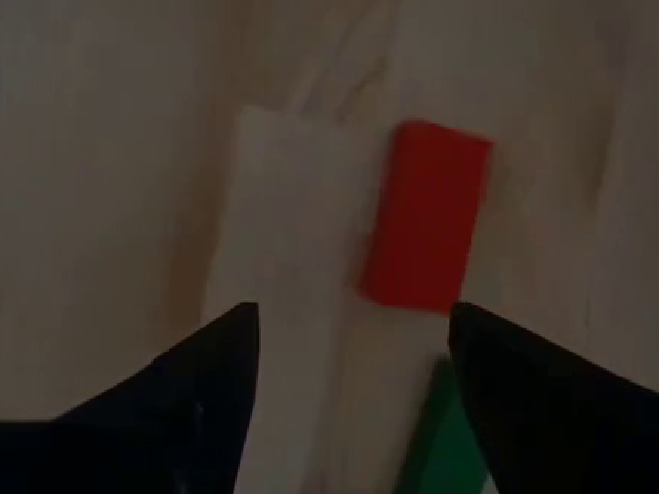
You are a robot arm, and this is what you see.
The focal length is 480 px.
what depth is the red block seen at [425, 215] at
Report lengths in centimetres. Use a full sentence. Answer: The red block seen at [425, 215] appears at a camera distance of 15.4 centimetres.
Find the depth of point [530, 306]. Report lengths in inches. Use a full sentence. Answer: Point [530, 306] appears at a camera distance of 7.2 inches.
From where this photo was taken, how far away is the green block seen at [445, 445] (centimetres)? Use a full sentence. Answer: Seen from the camera, the green block seen at [445, 445] lies at a depth of 16.8 centimetres.
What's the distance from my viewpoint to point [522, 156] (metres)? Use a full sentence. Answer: In this image, the depth of point [522, 156] is roughly 0.177 metres.
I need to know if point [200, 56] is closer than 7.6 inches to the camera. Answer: Yes
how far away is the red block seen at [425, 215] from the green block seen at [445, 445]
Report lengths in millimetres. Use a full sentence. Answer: The straight-line distance between the green block seen at [445, 445] and the red block seen at [425, 215] is 81 millimetres.
